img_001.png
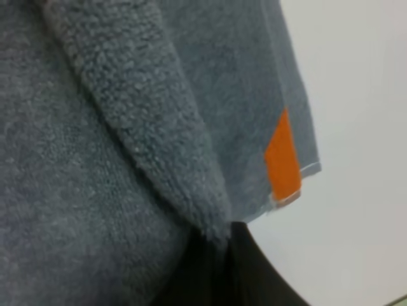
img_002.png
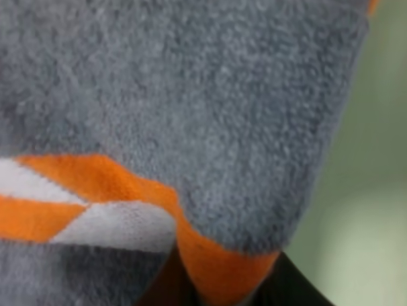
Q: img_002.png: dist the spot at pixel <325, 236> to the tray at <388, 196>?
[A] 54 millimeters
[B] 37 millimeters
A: [B]
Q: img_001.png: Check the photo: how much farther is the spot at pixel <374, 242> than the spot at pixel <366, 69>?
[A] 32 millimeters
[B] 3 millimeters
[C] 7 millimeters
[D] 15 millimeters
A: [A]
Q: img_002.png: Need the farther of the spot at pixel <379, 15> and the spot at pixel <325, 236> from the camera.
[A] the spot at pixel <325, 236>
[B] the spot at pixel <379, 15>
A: [A]
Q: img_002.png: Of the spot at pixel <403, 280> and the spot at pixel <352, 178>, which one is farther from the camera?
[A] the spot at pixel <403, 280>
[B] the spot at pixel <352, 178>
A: [A]
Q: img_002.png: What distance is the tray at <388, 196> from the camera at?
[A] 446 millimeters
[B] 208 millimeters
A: [B]
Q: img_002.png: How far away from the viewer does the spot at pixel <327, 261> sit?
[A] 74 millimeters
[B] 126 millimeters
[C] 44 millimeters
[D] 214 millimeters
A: [D]
